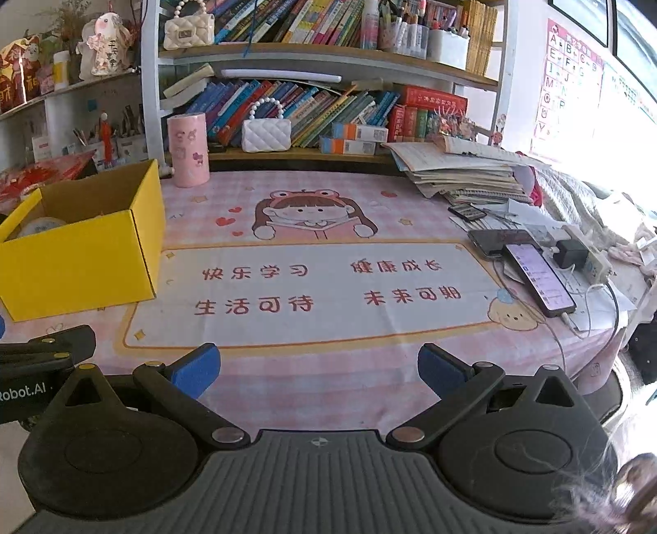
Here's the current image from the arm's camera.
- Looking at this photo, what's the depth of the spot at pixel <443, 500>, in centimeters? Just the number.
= 3.7
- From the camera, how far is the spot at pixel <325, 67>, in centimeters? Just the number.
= 74.3
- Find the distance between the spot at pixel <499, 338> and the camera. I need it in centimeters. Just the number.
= 31.6
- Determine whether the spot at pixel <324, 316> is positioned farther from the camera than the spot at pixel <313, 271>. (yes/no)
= no
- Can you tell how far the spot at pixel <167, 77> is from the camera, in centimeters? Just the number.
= 63.9
